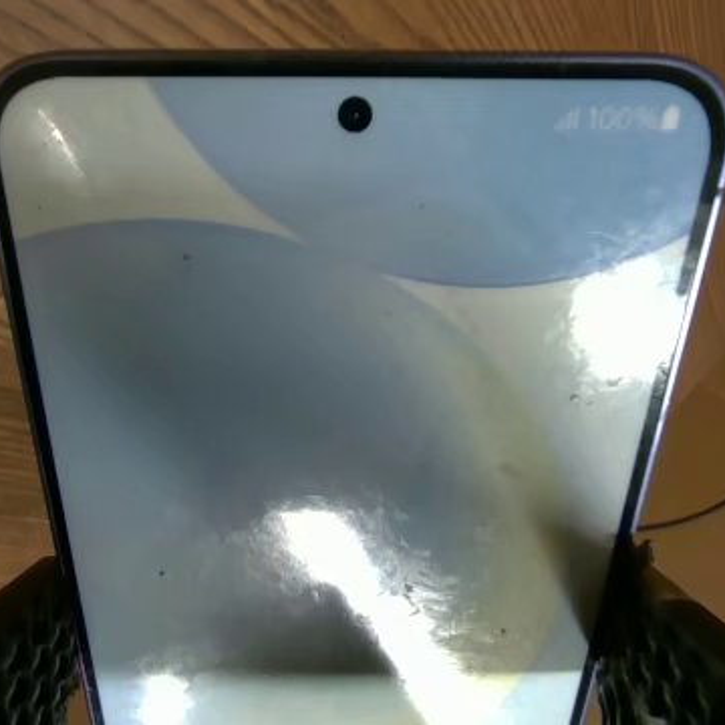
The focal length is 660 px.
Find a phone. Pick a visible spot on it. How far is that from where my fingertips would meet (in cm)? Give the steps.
Where the fingertips would meet: pixel (307, 595), depth ≈ 9.5 cm
Phone: pixel (355, 252), depth ≈ 6.7 cm
Forward = object depth - fingertip depth = 6.7 - 9.5 = -2.8 cm
Right of the fingertips ≈ 0.5 cm
Down from the fingertips ≈ -4.5 cm
Straight-line distance = sqrt(forward^2 + right^2 + down^2) = sqrt((-2.8)^2 + 0.5^2 + (-4.5)^2) = 5.3 cm
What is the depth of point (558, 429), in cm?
7.5
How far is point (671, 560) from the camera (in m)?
0.76
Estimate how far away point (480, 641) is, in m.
0.09
